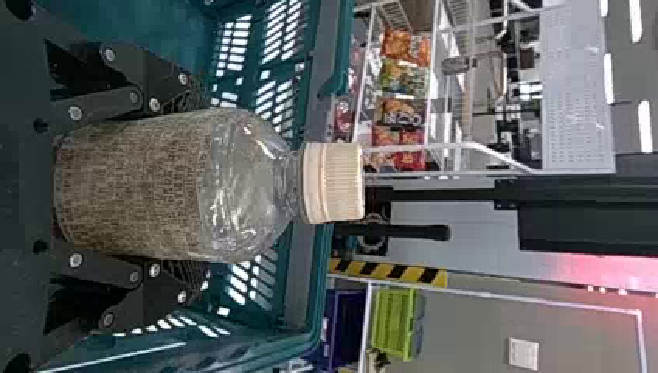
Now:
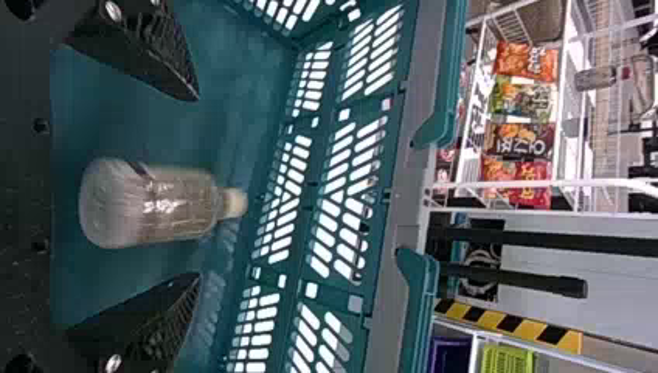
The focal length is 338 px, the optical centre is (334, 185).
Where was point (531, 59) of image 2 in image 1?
[411, 45]
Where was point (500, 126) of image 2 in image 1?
[387, 101]
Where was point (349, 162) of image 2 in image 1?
[272, 110]
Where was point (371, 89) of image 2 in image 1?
[287, 55]
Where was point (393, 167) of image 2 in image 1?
[305, 111]
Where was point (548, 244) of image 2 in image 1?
[423, 198]
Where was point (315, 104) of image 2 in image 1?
[239, 66]
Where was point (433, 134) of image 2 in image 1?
[333, 87]
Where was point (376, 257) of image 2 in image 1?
hidden
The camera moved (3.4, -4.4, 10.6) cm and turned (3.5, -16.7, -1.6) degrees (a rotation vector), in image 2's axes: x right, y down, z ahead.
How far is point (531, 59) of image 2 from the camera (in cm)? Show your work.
In image 1: (411, 45)
Lens distortion: small
Corrected for the turn = (411, 45) rotated by (-3.5, 16.7, 1.6) degrees = (526, 57)
Parallax in x = 526 - 531 = -5 px, too small to triangulate
Depth ~ 127.4 cm
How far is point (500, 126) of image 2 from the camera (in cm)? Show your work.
In image 1: (387, 101)
Lens distortion: small
Corrected for the turn = (387, 101) rotated by (-3.5, 16.7, 1.6) degrees = (497, 119)
Parallax in y = 119 - 126 = -7 px, too small to triangulate
Depth ~ 122.0 cm
